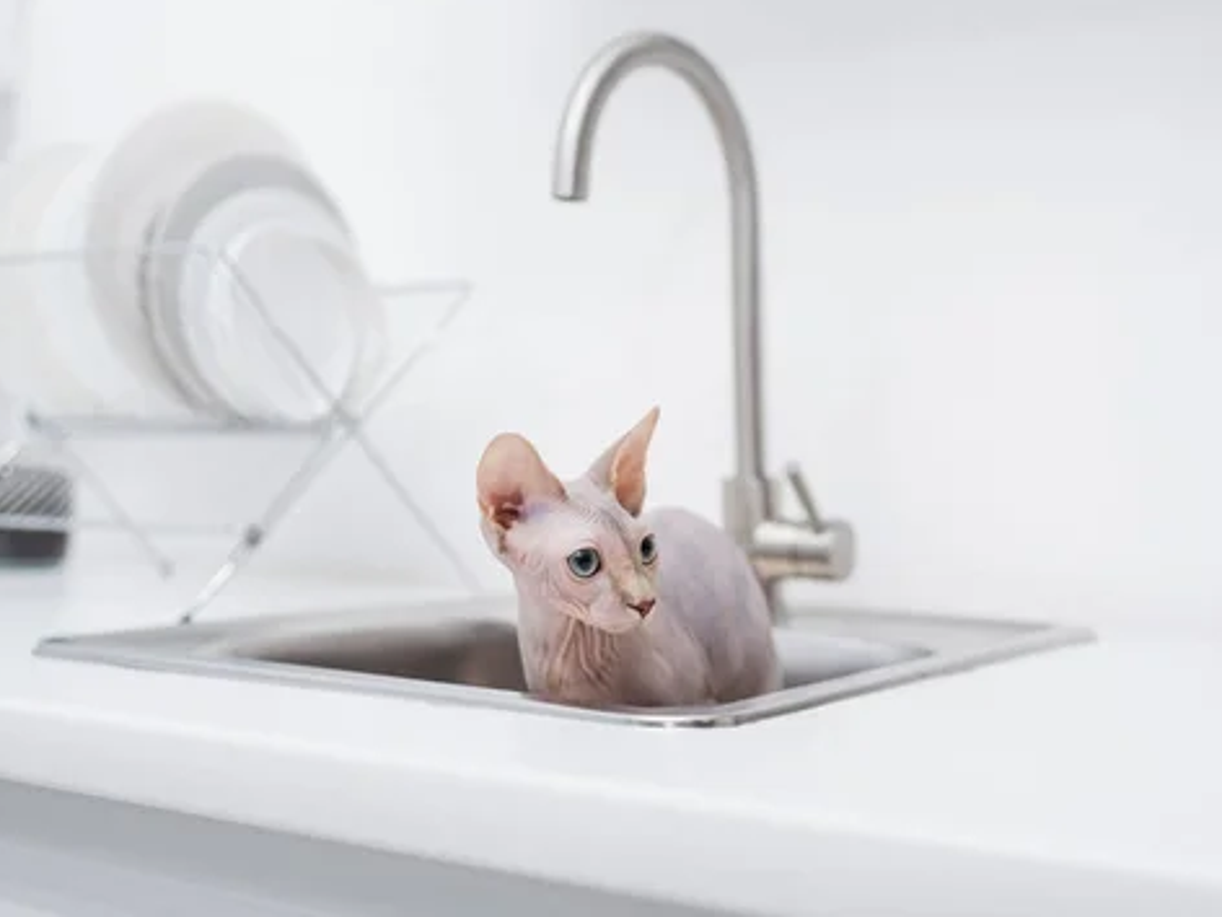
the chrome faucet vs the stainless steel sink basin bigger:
stainless steel sink basin
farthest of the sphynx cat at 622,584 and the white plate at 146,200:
white plate
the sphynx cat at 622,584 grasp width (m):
0.12
